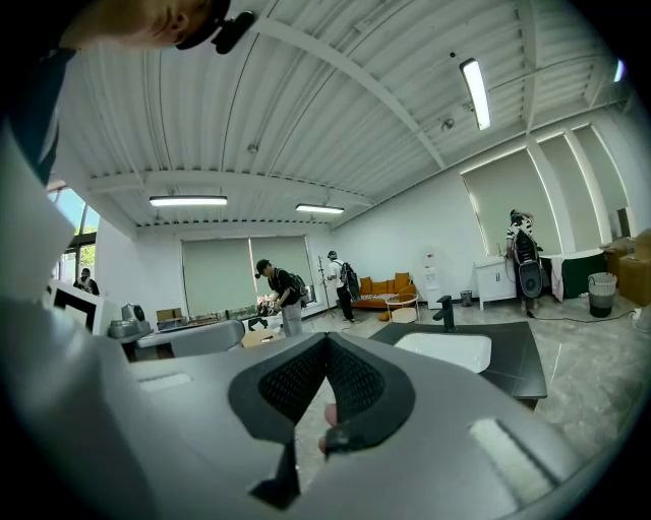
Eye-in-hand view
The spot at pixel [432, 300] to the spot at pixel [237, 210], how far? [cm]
About 422.7 centimeters.
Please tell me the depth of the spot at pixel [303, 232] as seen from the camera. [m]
Somewhere near 4.364 meters.
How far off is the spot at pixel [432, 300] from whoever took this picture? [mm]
2540 millimeters, roughly.
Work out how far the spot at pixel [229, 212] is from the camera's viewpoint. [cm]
It's about 274.0 centimeters away.
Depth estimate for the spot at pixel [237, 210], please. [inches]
It's 108.9 inches away.
